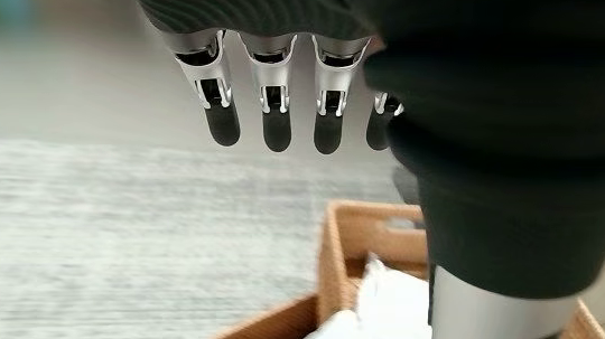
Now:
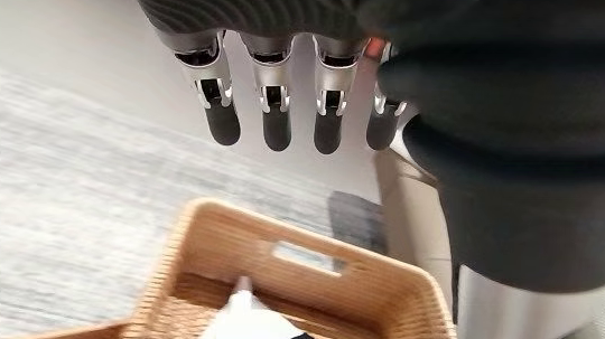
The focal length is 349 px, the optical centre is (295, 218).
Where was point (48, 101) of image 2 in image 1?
[155, 158]
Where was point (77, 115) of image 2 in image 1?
[179, 163]
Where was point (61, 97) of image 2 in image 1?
[162, 153]
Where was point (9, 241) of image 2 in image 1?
[185, 268]
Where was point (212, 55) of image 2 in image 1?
on the gripper
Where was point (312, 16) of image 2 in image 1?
on the gripper
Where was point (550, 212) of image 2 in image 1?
on the gripper
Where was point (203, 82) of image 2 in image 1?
on the gripper
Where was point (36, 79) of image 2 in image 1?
[139, 144]
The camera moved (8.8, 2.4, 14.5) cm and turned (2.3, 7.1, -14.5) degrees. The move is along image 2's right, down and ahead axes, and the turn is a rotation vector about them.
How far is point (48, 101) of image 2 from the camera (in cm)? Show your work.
Match in image 1: (155, 158)
Lens distortion: small
Without the rotation = (155, 158) rotated by (-2.3, -7.1, 14.5) degrees = (123, 129)
Disparity in x = 123 − 48 = 75 px
Pixels from centre = 123 − 295 = -172 px
Depth = (focal length × move right − pixels from centre × move ahead) / disparity = (349 × 8.8 − (-172) × 14.5) / 75 = (3071.2 − (-2494)) / 75 = 5565.2 / 75 = 74.2 cm
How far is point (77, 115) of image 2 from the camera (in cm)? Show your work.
Match in image 1: (179, 163)
Lens distortion: small
Without the rotation = (179, 163) rotated by (-2.3, -7.1, 14.5) degrees = (147, 141)
Disparity in x = 147 − 77 = 70 px
Pixels from centre = 147 − 295 = -148 px
Depth = (focal length × move right − pixels from centre × move ahead) / disparity = (349 × 8.8 − (-148) × 14.5) / 70 = (3071.2 − (-2146)) / 70 = 5217.2 / 70 = 74.5 cm
